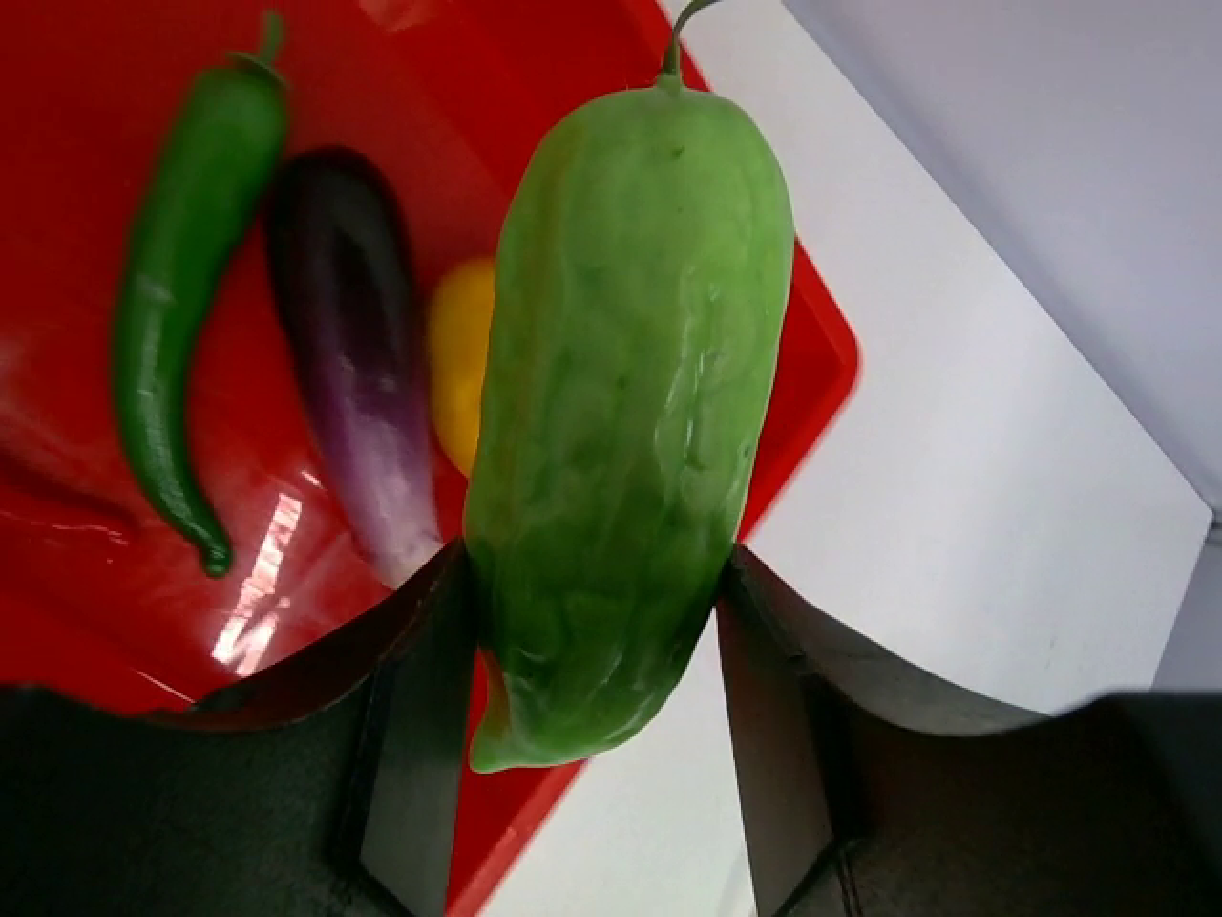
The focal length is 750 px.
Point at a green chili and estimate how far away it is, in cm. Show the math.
Pixel: (182, 287)
Edge pixels: (162, 515), (219, 68)
Span in pixels = sqrt((219 - 162)^2 + (515 - 68)^2) = 451 px
Real span ≈ 13.7 cm
Depth = focal length * real span / span in pixels = 750 * 13.7 / 451 = 22.8 cm
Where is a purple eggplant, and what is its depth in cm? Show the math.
Pixel: (352, 344)
Edge pixels: (299, 383), (425, 353)
Span in pixels = sqrt((425 - 299)^2 + (383 - 353)^2) = 130 px
Real span ≈ 4.1 cm
Depth = focal length * real span / span in pixels = 750 * 4.1 / 130 = 23.7 cm
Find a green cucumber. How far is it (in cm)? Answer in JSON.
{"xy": [631, 383], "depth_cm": 10.6}
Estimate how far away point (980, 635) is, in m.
0.55
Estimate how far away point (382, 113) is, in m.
0.27
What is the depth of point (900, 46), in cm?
37.6
